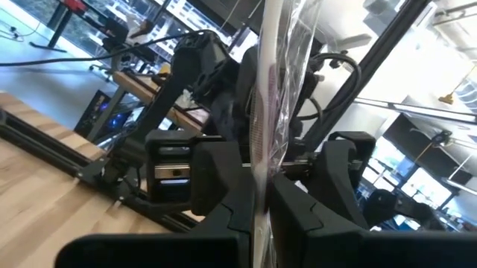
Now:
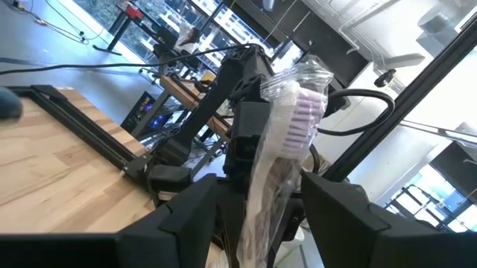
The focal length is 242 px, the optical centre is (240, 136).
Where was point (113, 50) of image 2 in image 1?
[56, 47]
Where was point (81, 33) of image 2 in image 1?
[13, 28]
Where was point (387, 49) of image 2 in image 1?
[338, 31]
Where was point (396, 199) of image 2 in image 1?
hidden
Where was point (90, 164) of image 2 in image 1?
[35, 176]
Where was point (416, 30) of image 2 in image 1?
[362, 12]
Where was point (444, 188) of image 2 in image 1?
[396, 156]
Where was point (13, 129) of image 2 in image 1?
out of view
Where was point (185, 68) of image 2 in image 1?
[141, 62]
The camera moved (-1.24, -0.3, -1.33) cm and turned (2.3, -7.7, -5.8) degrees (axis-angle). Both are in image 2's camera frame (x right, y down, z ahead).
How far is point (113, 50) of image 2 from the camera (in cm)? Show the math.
Same point in image 1: (56, 47)
Lens distortion: small
Corrected for the turn = (56, 47) rotated by (-2.3, 7.7, 5.8) degrees = (113, 50)
Parallax in x = 113 - 113 = 0 px, too small to triangulate
Estimated depth ~ 407.5 cm
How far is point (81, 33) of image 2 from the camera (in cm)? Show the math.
Same point in image 1: (13, 28)
Lens distortion: small
Corrected for the turn = (13, 28) rotated by (-2.3, 7.7, 5.8) degrees = (80, 32)
Parallax in x = 80 - 81 = -1 px, too small to triangulate
Estimated depth ~ 383.9 cm
